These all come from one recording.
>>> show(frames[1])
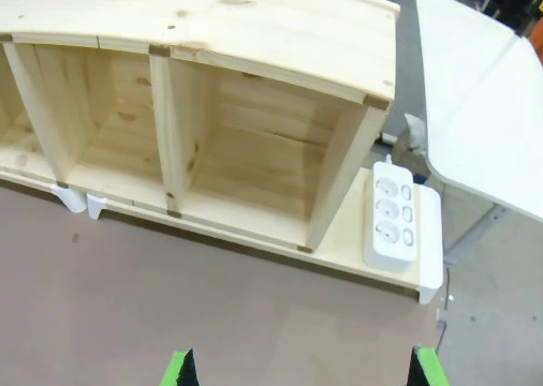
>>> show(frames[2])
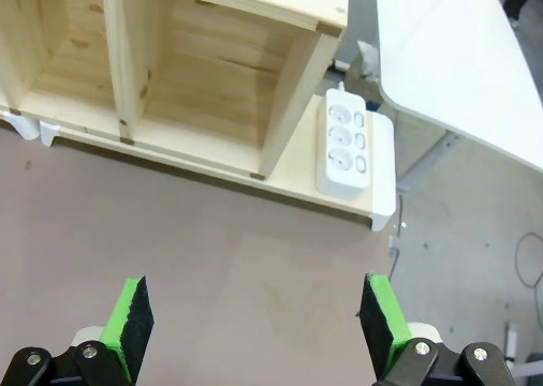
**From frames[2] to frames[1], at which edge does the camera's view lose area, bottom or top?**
bottom

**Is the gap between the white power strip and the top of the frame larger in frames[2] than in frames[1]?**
no

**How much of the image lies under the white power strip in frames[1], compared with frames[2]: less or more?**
less

